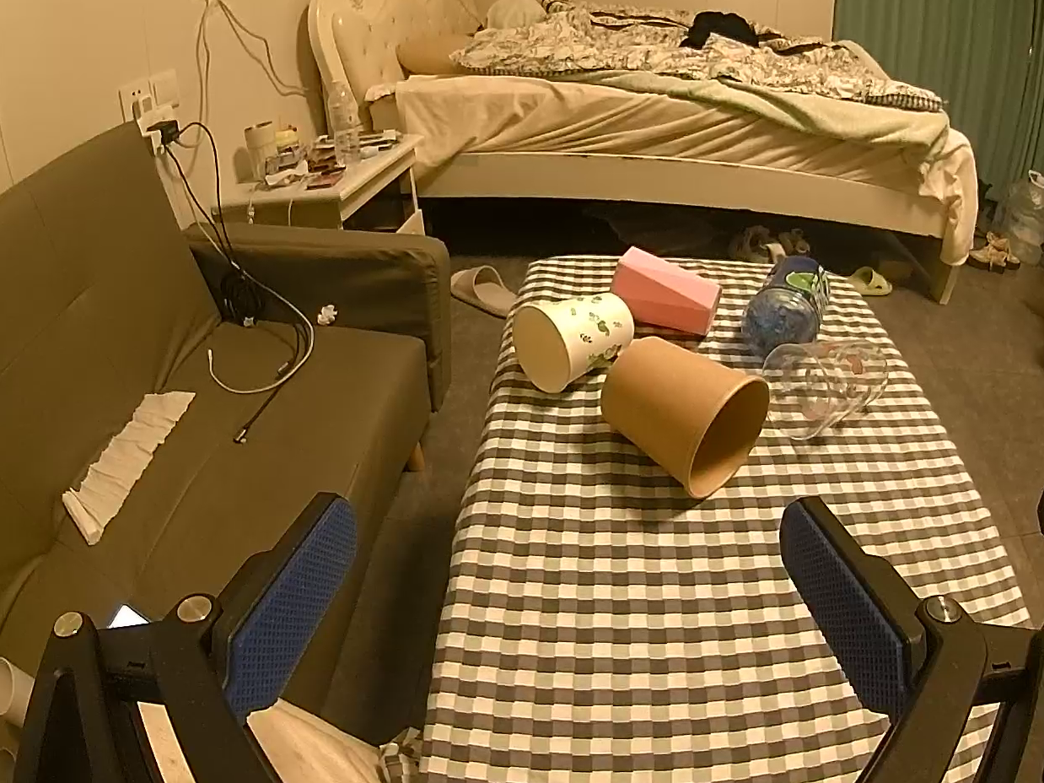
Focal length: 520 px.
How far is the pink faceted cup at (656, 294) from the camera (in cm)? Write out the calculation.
Physical size ≈ 10.0 cm
Edge pixels: (614, 276), (713, 319)
Size in pixels = √((713 - 614)² + (319 - 276)²) = 108 px
Distance from the camera = focal length × physical size / size in pixels = 520 × 10.0 / 108 = 48.1 cm
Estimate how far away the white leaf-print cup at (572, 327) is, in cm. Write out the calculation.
Physical size ≈ 6.3 cm
Edge pixels: (569, 299), (578, 378)
Size in pixels = √((578 - 569)² + (378 - 299)²) = 80 px
Distance from the camera = focal length × physical size / size in pixels = 520 × 6.3 / 80 = 41.0 cm
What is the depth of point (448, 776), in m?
0.191
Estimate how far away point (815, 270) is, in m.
0.467
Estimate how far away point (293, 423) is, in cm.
68.1
